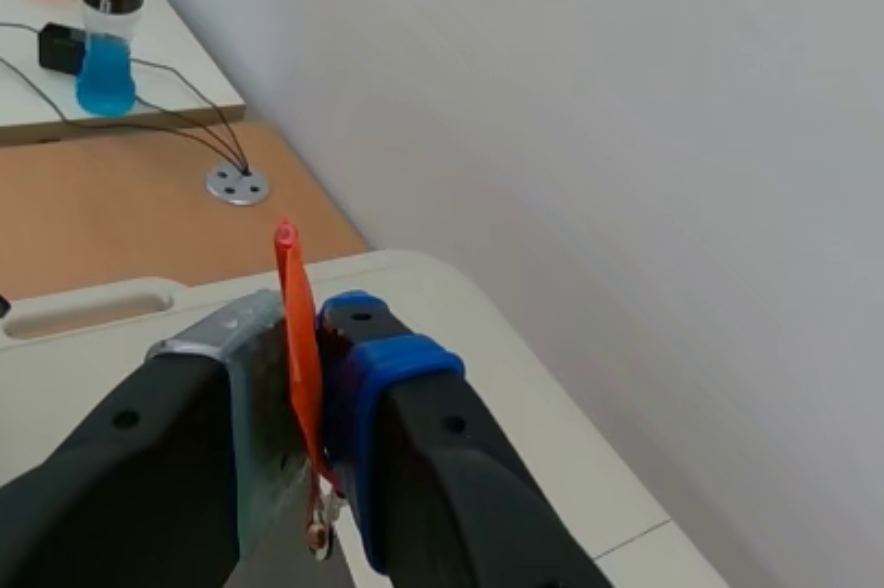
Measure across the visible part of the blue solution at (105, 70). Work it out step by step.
Physical size ≈ 8.9 cm
Endpoints: (105, 35), (105, 114)
Size in the image = 114 − 35 = 79 px
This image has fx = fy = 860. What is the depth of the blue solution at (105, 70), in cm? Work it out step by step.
Distance = focal length × physical size / size in the image = 860 × 8.9 / 79 = 96.9 cm
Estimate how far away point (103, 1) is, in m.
0.902
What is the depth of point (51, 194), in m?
0.893
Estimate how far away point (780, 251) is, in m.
0.587
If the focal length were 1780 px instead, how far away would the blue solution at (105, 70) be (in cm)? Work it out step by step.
Distance = focal length × physical size / size in the image = 1780 × 8.9 / 79 = 200.5 cm
